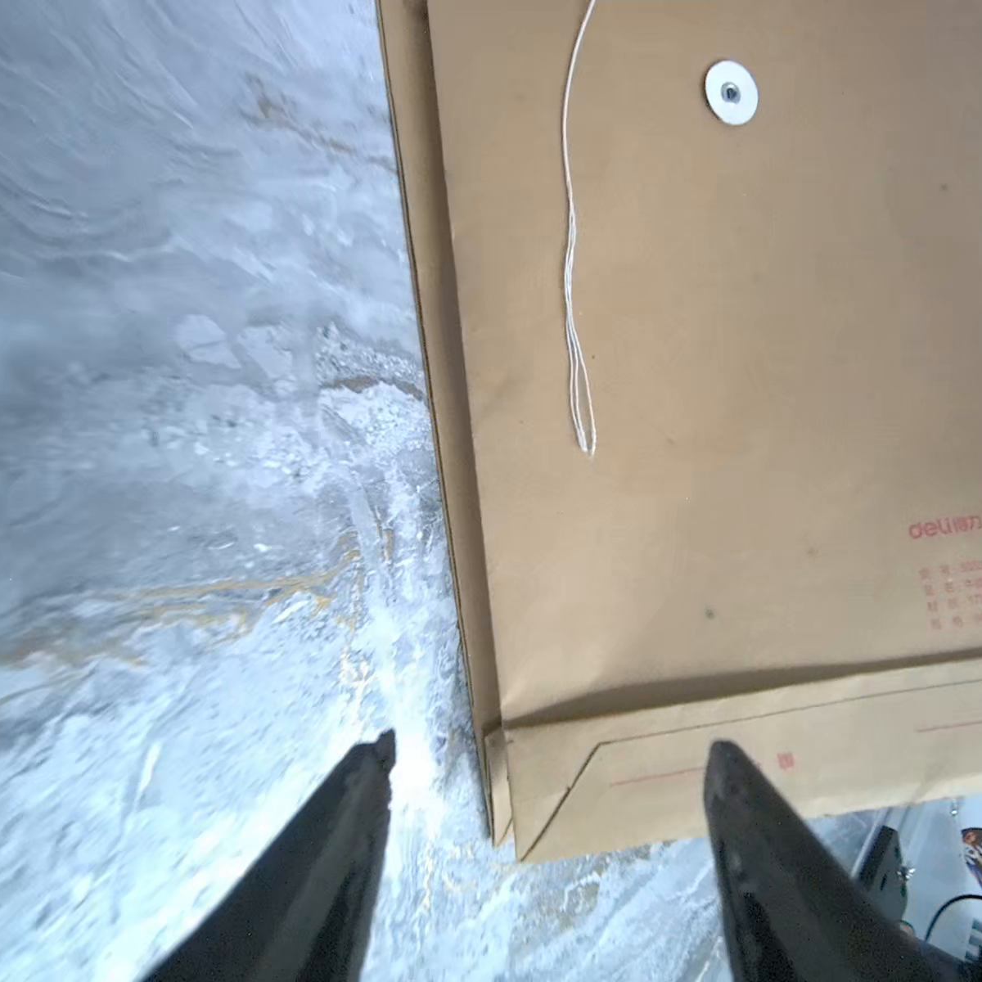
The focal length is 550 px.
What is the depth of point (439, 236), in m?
0.20
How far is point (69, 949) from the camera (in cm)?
12.8
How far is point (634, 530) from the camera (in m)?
0.20
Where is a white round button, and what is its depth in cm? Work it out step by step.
Position in the image: (731, 87)
Edges: (717, 63), (746, 122)
Apparent span = sqrt((746 - 717)^2 + (122 - 63)^2) = 66 px
Physical span ≈ 2.6 cm
Depth = focal length * physical span / apparent span = 550 * 2.6 / 66 = 21.7 cm
